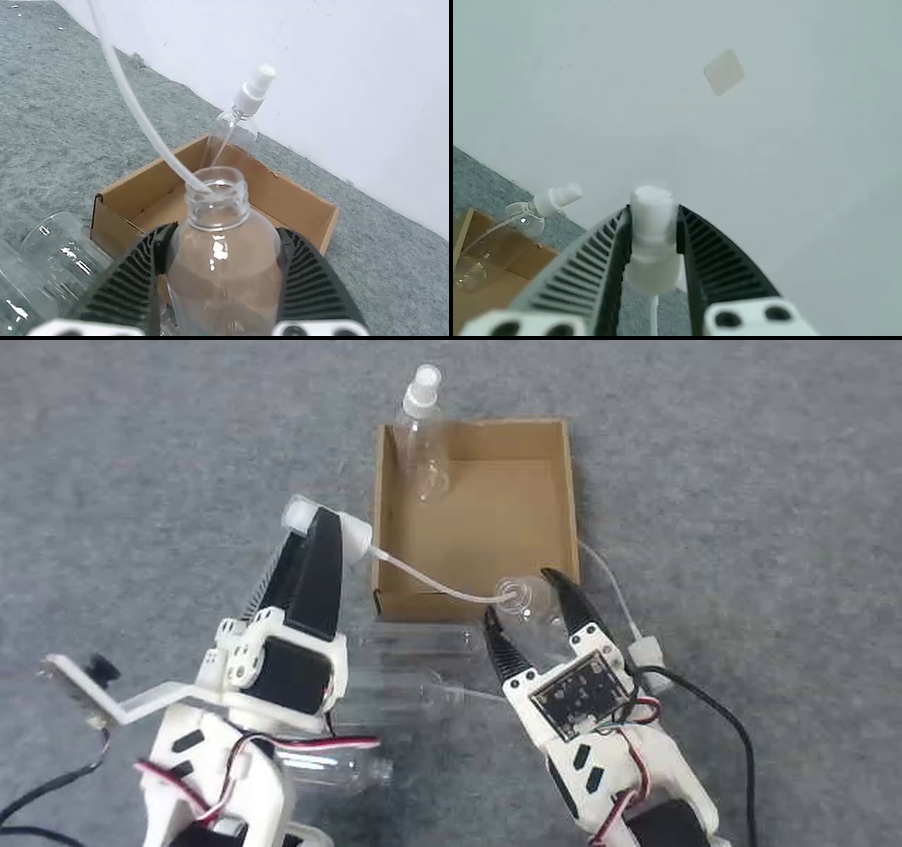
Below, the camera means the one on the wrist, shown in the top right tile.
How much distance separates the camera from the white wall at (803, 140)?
approximately 53.1cm
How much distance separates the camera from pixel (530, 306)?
approximately 7.7cm
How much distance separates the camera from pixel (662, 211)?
approximately 12.4cm
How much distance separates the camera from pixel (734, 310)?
approximately 7.3cm
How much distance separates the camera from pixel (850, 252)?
approximately 63.6cm
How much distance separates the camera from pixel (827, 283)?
approximately 65.5cm
